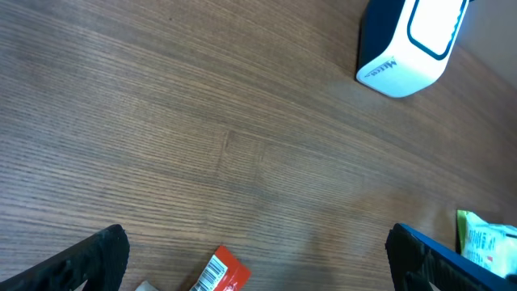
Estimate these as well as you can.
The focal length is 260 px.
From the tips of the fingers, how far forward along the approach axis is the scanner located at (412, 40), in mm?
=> 213
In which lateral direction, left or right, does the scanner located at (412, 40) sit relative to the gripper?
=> right
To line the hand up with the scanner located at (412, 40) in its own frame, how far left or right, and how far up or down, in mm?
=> right 155 / up 52
